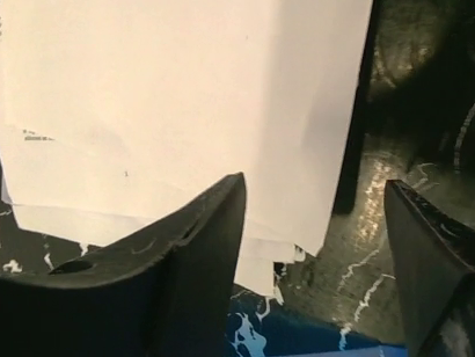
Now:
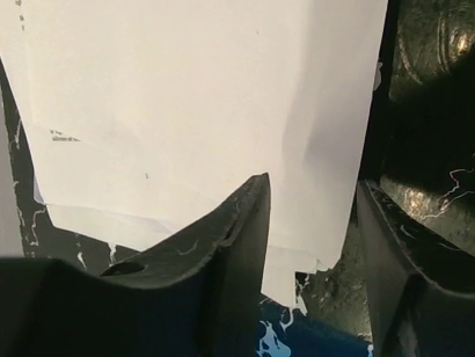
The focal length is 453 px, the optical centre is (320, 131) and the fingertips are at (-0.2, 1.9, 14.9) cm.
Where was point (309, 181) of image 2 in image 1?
[298, 176]
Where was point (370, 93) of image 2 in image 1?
[350, 94]
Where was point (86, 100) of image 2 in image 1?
[64, 99]
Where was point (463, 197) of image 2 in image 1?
[431, 188]
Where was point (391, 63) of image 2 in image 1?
[370, 67]
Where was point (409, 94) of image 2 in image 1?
[383, 96]
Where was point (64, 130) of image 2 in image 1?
[38, 129]
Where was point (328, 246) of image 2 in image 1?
[313, 237]
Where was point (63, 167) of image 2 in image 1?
[34, 167]
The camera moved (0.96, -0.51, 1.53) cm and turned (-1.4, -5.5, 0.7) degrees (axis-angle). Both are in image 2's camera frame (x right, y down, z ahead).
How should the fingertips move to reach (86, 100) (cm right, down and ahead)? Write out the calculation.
In image 1: (64, 99)
Lens distortion: small
With the camera's turn undone = (64, 99) rotated by (1.4, 5.5, -0.7) degrees = (118, 92)
Parallax in x = 118 − 86 = 32 px
Pixels from centre = 118 − 320 = -202 px
Depth = (focal length × move right − pixels from centre × move ahead) ÷ parallax = (453 × 0.96 − (-202) × 1.53) ÷ 32 = (434.88 − (-309.06)) ÷ 32 = 743.94 ÷ 32 = 23.2 cm
Right of the camera = (x − centre x) × depth ÷ focal length = (86 − 320) × 23.2 ÷ 453 = -12.0 cm
Down from the camera = (y − centre y) × depth ÷ focal length = (100 − 131) × 23.2 ÷ 453 = -1.6 cm
Offset = (right, down, depth) − fingertips = (-12.0, -1.6, 23.2) − (-0.2, 1.9, 14.9) = (-11.8, -3.5, 8.3) cm
Between the fingers? no
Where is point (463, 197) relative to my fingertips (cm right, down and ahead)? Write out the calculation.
In image 1: (431, 188)
Lens distortion: small
With the camera's turn undone = (431, 188) rotated by (1.4, 5.5, -0.7) degrees = (479, 177)
Parallax in y = 177 − 197 = -20 px
Pixels from centre = 177 − 131 = 46 px
Depth = (focal length × move down − pixels from centre × move ahead) ÷ parallax = (453 × (-0.51) − 46 × 1.53) ÷ (-20) = (-231.03 − 70.38) ÷ (-20) = -301.41 ÷ (-20) = 15.1 cm
Right of the camera = (x − centre x) × depth ÷ focal length = (463 − 320) × 15.1 ÷ 453 = 4.8 cm
Down from the camera = (y − centre y) × depth ÷ focal length = (197 − 131) × 15.1 ÷ 453 = 2.2 cm
Offset = (right, down, depth) − fingertips = (4.8, 2.2, 15.1) − (-0.2, 1.9, 14.9) = (5.0, 0.3, 0.2) cm
Between the fingers? no
